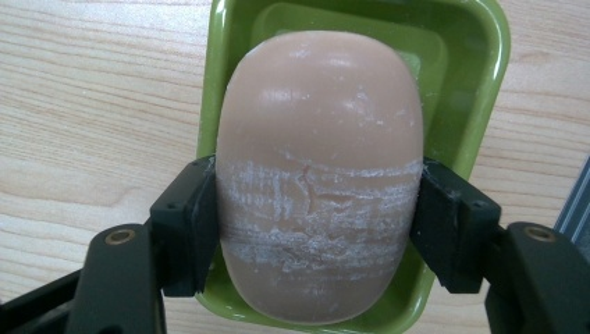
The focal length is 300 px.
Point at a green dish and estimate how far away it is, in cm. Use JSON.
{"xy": [447, 35], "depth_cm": 9.9}
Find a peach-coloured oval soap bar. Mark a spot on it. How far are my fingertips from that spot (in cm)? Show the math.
Where the fingertips would meet: at (318, 184), depth ≈ 11.2 cm
Peach-coloured oval soap bar: at (320, 137), depth ≈ 5.9 cm
Ahead = object depth - fingertip depth = 5.9 - 11.2 = -5.3 cm
Right of the fingertips ≈ -0.4 cm
Down from the fingertips ≈ -1.2 cm
Distance = sqrt(ahead^2 + right^2 + down^2) = sqrt((-5.3)^2 + (-0.4)^2 + (-1.2)^2) = 5.4 cm
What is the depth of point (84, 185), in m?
0.14
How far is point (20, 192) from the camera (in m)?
0.14
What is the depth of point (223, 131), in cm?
6.7
